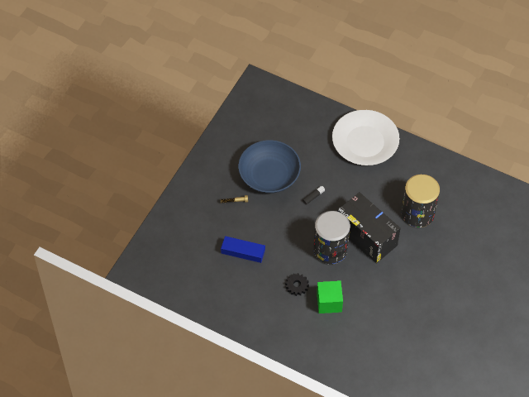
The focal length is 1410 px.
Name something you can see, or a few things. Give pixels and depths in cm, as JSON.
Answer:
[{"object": "box", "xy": [370, 227], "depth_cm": 302.2}, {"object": "can", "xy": [331, 237], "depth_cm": 297.0}]

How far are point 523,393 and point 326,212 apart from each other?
0.554m

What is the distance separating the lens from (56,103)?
4400mm

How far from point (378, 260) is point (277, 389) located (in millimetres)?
566

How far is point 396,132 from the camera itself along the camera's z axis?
3221 mm

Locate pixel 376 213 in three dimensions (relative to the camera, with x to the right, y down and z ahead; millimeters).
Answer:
(241, 33, 3040)

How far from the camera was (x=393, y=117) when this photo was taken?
4378mm

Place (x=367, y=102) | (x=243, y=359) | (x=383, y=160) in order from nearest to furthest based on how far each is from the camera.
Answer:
(x=243, y=359) → (x=383, y=160) → (x=367, y=102)

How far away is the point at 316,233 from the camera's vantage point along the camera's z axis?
9.821 feet

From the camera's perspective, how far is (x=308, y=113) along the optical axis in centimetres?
327.3

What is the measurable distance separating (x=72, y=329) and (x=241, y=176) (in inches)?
21.16

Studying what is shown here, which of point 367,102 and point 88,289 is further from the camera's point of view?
point 367,102

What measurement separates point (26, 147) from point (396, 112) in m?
1.147

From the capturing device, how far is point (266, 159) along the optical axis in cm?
320.1

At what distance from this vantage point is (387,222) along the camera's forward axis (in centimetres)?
302.8

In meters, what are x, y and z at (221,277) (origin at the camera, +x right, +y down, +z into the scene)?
(-0.092, 0.170, 3.045)

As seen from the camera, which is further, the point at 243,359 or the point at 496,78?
the point at 496,78

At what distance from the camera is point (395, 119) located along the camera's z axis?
14.347ft
